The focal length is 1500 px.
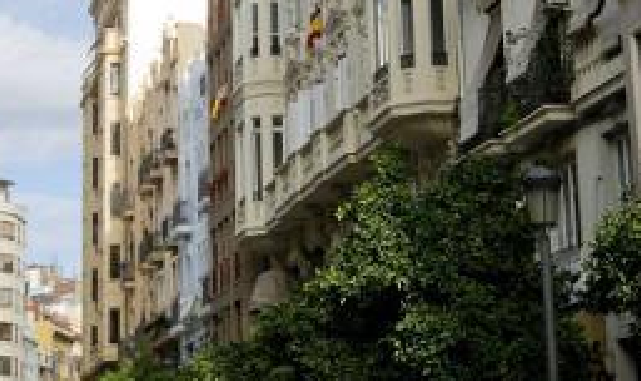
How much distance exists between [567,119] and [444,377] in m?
6.56

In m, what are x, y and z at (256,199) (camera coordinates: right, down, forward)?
(-2.06, 0.28, 48.30)

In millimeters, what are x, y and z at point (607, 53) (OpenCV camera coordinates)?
(4622, -2210, 24452)

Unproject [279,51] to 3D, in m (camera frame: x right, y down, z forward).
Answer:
(-1.32, -4.44, 47.85)

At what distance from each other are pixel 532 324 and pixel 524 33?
27.0 feet

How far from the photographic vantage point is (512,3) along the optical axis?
29038 mm

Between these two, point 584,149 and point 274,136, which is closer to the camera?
point 584,149

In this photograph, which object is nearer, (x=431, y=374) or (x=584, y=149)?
(x=431, y=374)

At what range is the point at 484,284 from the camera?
70.7 ft

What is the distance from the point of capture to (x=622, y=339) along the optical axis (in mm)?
23763

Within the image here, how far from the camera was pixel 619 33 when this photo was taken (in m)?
23.2

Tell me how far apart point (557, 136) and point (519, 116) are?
834 mm

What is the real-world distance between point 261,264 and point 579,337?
1171 inches

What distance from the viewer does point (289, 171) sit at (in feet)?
142

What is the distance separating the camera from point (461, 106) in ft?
101

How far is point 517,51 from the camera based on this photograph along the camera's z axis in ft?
92.6

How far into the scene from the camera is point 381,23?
3431 cm

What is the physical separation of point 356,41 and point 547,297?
20.3m

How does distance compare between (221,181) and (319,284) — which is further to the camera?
(221,181)

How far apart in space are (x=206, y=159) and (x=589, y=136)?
1585 inches

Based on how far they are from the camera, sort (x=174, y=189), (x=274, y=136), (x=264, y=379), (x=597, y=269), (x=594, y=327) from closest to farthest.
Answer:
(x=597, y=269)
(x=594, y=327)
(x=264, y=379)
(x=274, y=136)
(x=174, y=189)

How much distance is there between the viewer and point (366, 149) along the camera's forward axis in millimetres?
35700

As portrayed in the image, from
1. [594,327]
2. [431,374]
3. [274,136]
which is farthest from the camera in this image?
[274,136]
